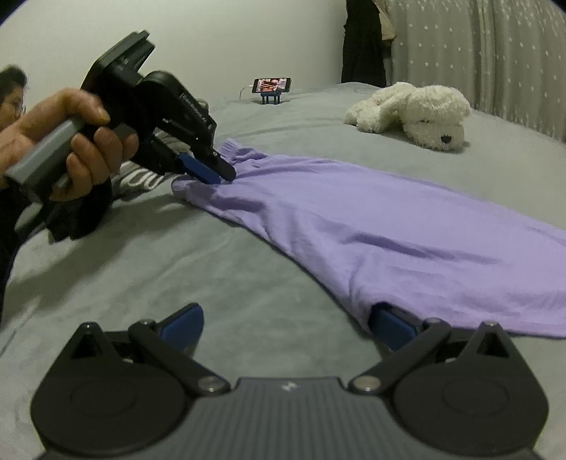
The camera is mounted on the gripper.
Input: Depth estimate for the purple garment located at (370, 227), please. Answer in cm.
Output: about 20.1 cm
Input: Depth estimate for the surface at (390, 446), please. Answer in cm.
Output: about 3.4 cm
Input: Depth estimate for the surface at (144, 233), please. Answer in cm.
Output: about 23.3 cm
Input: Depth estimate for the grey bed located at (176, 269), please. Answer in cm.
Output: about 18.7 cm
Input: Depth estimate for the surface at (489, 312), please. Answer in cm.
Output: about 12.3 cm
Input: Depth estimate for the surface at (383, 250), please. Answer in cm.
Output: about 18.0 cm
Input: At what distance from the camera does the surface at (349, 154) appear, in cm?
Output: about 36.1 cm
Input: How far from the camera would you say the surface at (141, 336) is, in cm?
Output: about 6.9 cm
